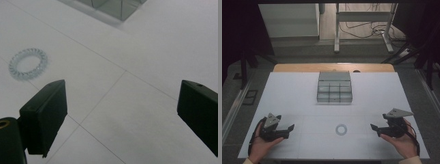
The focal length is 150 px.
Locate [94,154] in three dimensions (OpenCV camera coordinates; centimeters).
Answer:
(-1.5, 7.5, 15.4)

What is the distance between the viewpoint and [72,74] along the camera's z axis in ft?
0.67

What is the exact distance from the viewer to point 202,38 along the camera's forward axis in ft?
0.75

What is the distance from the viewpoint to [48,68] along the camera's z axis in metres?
0.21

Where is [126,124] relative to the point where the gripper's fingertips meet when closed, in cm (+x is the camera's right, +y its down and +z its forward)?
(1.2, 4.2, 5.6)

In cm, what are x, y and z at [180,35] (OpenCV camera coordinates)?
(11.3, -7.2, 23.2)

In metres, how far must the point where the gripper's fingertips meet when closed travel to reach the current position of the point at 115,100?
0.07

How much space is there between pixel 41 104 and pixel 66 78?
0.14m

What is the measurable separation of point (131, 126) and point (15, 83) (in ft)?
0.53

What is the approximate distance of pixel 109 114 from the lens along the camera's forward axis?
0.573 feet

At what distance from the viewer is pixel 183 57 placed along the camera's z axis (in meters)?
0.21

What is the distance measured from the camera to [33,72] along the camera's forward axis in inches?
8.09

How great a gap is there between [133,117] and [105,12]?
7.58 inches

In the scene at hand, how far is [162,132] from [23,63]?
0.686ft

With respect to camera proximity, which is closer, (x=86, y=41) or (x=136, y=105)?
(x=136, y=105)

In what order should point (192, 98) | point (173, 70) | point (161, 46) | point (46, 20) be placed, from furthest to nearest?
1. point (46, 20)
2. point (161, 46)
3. point (173, 70)
4. point (192, 98)

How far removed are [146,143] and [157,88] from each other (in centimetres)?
6.9

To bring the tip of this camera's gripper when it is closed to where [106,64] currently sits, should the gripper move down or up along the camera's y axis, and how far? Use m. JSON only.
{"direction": "up", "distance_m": 0.031}

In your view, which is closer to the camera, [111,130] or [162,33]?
[111,130]

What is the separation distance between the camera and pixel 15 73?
207 mm

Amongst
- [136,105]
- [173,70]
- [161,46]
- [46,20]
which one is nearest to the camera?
[136,105]

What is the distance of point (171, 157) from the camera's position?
0.493 feet

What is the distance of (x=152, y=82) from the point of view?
0.19m

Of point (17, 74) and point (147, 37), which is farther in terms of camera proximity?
point (147, 37)

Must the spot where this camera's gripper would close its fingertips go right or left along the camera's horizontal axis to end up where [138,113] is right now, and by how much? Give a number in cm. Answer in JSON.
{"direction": "right", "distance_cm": 2.7}

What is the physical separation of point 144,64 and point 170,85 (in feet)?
0.14

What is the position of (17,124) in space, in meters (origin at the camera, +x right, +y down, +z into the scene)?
(-0.039, 0.018, 0.062)
